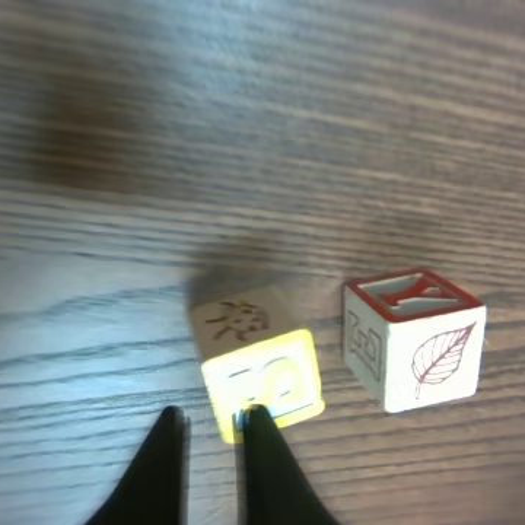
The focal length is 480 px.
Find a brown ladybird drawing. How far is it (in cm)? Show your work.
Position in the image: (242, 320)
Opposite edges: (206, 320), (269, 320)
Apparent span = 269 - 206 = 63 px
Actual span ≈ 1.9 cm
Distance from the camera = focal length · actual span / apparent span = 480 · 1.9 / 63 = 14.5 cm
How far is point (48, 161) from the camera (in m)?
0.127
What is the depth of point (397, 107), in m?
0.138
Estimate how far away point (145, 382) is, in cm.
15.6
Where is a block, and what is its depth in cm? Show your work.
Position in the image: (414, 318)
Opposite edges: (344, 341), (481, 341)
Apparent span = 481 - 344 = 137 px
Actual span ≈ 4.0 cm
Distance from the camera = focal length · actual span / apparent span = 480 · 4.0 / 137 = 14.0 cm
